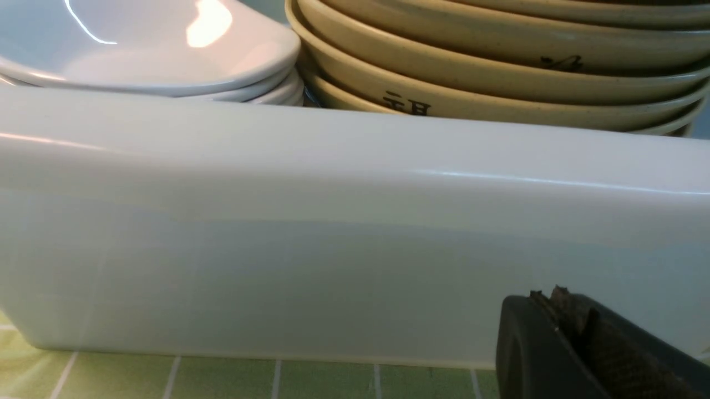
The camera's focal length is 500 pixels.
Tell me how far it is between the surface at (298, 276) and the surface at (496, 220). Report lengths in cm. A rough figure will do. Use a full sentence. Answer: In the real scene, the surface at (298, 276) and the surface at (496, 220) are separated by 7 cm, point to point.
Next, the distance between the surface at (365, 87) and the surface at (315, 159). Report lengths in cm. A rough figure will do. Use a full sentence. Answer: The estimated distance from the surface at (315, 159) to the surface at (365, 87) is 10 cm.
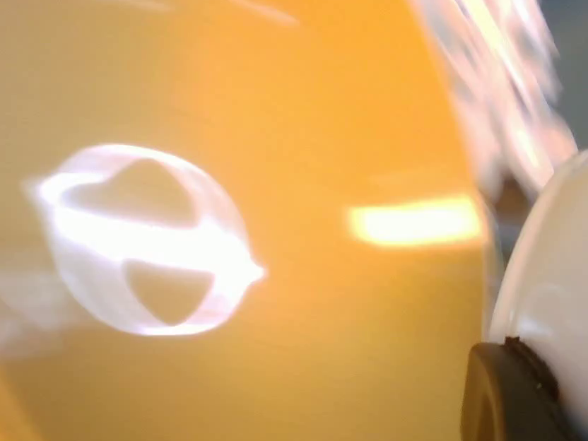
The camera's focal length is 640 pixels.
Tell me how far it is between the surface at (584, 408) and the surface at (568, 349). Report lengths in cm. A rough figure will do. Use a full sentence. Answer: In the real scene, the surface at (584, 408) and the surface at (568, 349) are separated by 1 cm, point to point.
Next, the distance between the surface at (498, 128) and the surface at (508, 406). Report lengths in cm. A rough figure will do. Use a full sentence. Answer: The estimated distance from the surface at (508, 406) to the surface at (498, 128) is 41 cm.
